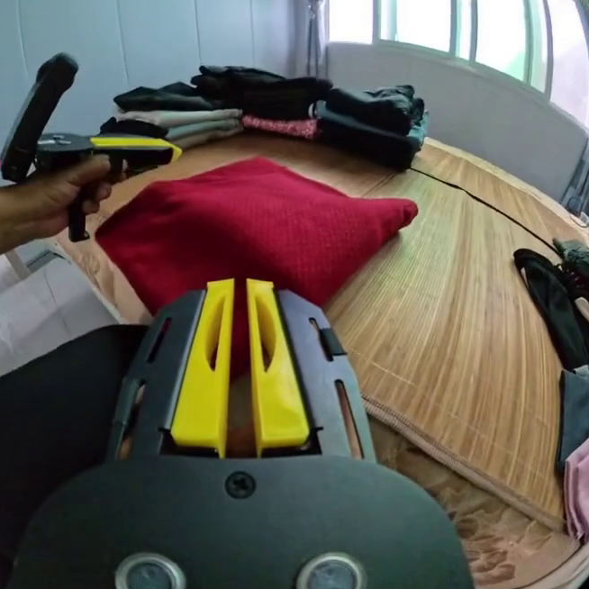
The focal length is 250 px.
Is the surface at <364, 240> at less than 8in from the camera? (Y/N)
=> N
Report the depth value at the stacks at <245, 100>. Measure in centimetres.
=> I'd say 73.0cm.
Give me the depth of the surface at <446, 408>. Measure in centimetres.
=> About 20.5cm.
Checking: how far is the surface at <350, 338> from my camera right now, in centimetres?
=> 25.1cm, roughly.
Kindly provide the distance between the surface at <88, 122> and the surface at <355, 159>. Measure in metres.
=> About 1.473m apart.
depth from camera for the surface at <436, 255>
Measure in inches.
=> Close to 14.9in.
